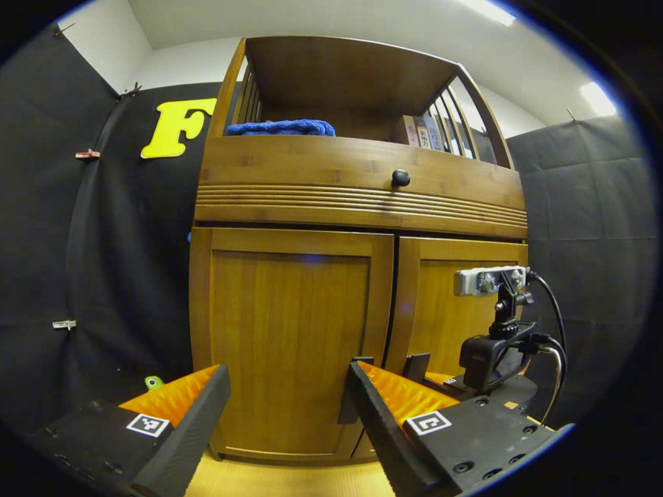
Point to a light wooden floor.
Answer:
[287,493]

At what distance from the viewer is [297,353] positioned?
32.1cm

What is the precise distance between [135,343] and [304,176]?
34.23 inches

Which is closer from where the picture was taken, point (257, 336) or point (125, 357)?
point (257, 336)

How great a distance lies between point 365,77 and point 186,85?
2.537 feet

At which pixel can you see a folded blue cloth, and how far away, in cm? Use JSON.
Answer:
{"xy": [280, 128], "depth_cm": 38.5}

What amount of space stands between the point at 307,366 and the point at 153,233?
69.2 cm

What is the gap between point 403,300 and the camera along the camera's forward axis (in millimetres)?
342

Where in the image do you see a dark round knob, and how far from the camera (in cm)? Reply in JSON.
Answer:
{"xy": [401, 177], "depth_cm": 32.7}

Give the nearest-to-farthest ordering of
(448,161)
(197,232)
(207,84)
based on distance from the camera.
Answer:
(197,232), (448,161), (207,84)

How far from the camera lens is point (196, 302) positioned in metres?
0.29

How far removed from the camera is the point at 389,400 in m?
0.10

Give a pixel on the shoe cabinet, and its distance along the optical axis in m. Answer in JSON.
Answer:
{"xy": [361, 193], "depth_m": 0.338}

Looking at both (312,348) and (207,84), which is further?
(207,84)

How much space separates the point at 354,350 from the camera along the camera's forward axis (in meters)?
0.33

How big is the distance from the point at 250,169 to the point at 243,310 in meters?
0.23

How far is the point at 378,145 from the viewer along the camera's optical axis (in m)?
0.35

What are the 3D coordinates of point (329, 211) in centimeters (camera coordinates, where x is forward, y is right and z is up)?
(32.8, -0.2, 5.6)

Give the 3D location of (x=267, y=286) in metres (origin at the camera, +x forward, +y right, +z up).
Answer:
(0.318, -0.084, -0.058)

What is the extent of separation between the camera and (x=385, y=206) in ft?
1.11

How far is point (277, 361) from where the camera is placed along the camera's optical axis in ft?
1.04
